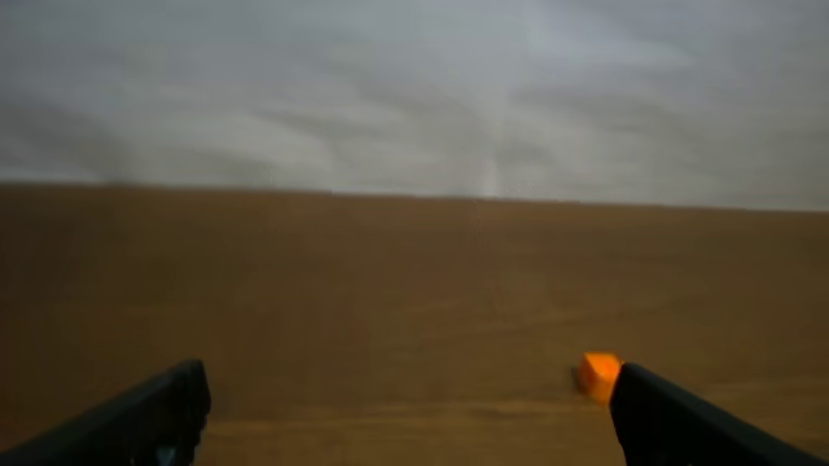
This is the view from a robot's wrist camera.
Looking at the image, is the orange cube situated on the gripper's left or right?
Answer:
Right.
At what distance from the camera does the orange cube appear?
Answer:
33.6 centimetres.
